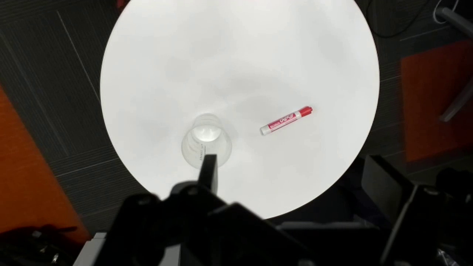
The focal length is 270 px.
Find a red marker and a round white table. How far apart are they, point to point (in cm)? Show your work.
Red marker: at (286, 121), depth ≈ 58.2 cm
Round white table: at (159, 66), depth ≈ 53.8 cm
Offset across the image ≈ 28.1 cm
Depth offset = 58.2 − 53.8 = 4.4 cm
Distance = √(offset across the image² + depth offset²) = √(28.1² + 4.4²) = 28.4 cm
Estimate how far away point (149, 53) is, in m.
0.527
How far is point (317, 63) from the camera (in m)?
0.569
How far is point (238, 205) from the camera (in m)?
0.099
